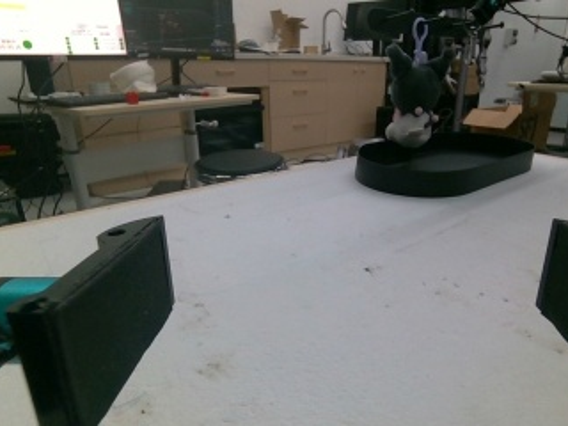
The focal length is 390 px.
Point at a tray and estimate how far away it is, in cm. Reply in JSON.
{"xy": [449, 173], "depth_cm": 41.1}
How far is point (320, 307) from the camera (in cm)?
23.0
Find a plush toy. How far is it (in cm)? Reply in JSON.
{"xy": [419, 75], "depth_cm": 50.2}
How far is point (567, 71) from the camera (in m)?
2.13
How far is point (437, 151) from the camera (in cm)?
61.9
